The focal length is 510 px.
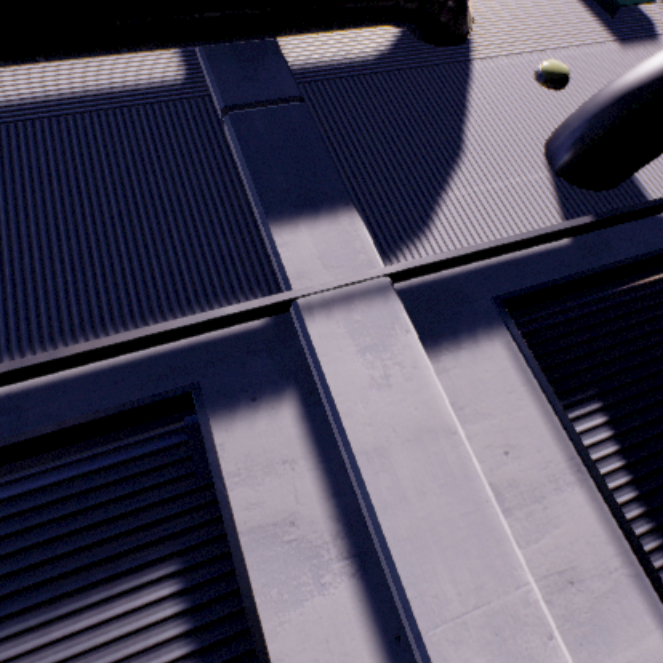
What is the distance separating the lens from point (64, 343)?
445 centimetres

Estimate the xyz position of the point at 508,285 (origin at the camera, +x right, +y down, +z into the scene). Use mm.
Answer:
(1835, -484, 5246)

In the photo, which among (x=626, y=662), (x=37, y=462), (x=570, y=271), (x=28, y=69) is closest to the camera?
(x=626, y=662)

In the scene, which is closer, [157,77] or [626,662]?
[626,662]

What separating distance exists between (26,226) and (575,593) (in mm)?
5739

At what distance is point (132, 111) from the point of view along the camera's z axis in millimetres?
5715

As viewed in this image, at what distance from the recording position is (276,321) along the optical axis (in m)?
4.77

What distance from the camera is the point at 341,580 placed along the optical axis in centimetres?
391

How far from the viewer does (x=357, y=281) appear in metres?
4.76

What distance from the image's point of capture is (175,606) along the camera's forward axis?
398cm

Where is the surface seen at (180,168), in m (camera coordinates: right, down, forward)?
(-1.62, -1.76, 5.43)

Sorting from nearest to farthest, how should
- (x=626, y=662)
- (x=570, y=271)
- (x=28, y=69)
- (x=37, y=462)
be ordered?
(x=626, y=662) → (x=37, y=462) → (x=570, y=271) → (x=28, y=69)

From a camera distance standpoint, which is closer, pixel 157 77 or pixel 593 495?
pixel 593 495

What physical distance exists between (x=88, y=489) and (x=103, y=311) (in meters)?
1.50

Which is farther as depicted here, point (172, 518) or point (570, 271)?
point (570, 271)

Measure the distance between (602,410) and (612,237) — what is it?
2013 mm

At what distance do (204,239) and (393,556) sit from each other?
3316mm

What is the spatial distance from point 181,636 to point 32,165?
4595 millimetres

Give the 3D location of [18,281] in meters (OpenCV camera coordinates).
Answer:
(-2.82, -0.47, 4.65)

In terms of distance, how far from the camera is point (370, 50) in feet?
22.0

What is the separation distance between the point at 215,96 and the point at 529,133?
3.89m

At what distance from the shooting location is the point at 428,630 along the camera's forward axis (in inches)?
144

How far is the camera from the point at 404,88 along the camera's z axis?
21.1ft
